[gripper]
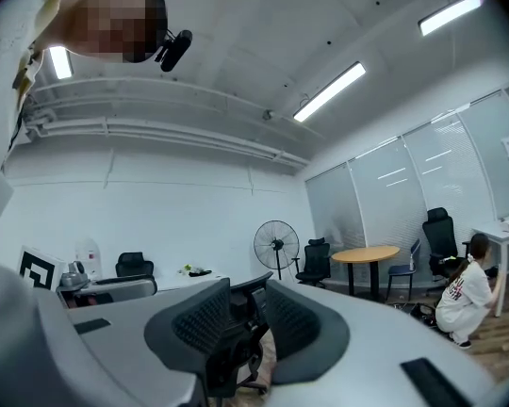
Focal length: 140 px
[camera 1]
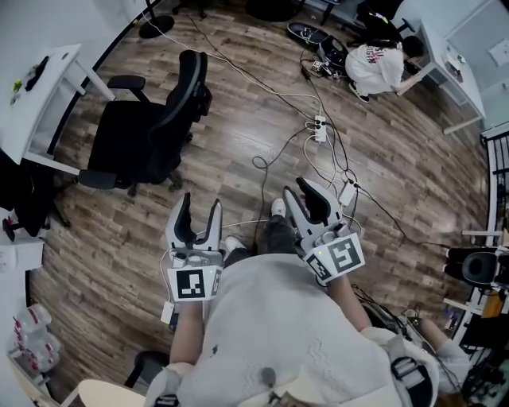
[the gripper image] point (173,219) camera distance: 2.20 meters
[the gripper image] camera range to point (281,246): 2.57 meters
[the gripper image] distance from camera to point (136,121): 1.62 meters
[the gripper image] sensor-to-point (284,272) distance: 3.14 meters
